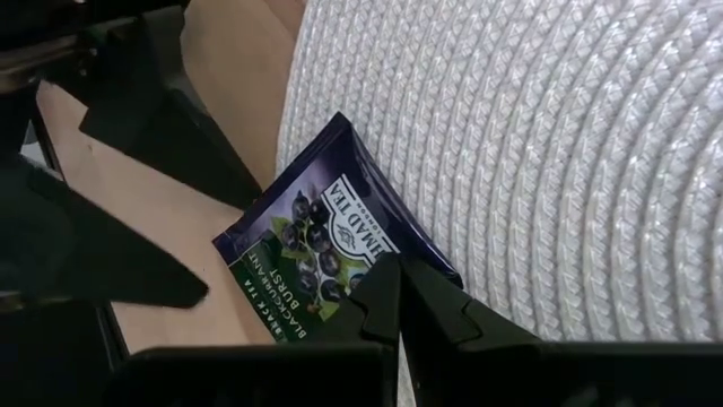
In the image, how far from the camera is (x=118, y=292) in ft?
0.298

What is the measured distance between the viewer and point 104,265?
0.089 m

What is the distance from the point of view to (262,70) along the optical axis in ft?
0.391

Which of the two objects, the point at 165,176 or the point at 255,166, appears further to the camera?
the point at 165,176

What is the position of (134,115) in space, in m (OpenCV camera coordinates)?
(-0.080, -0.031, 0.123)

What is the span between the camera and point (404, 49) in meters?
0.092

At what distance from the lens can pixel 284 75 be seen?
11.5 cm

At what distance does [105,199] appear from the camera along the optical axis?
17.4 centimetres

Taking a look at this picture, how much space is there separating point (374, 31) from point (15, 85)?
0.397ft

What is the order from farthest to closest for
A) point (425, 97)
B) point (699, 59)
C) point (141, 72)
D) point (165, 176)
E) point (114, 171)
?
point (114, 171)
point (165, 176)
point (141, 72)
point (425, 97)
point (699, 59)

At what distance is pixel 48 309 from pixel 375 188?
236mm

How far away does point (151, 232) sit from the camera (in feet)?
0.509

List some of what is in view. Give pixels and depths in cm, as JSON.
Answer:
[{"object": "table", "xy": [244, 68], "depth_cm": 12.3}, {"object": "dark blue blackcurrant sachet", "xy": [328, 244], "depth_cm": 10.6}, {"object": "round white mat", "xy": [542, 147], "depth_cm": 7.8}]

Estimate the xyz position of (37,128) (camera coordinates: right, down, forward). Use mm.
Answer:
(-193, -45, 210)

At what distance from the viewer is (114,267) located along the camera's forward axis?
0.090 metres

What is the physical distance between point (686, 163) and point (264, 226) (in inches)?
4.21

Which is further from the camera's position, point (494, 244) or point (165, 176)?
point (165, 176)

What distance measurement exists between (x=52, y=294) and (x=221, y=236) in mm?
50
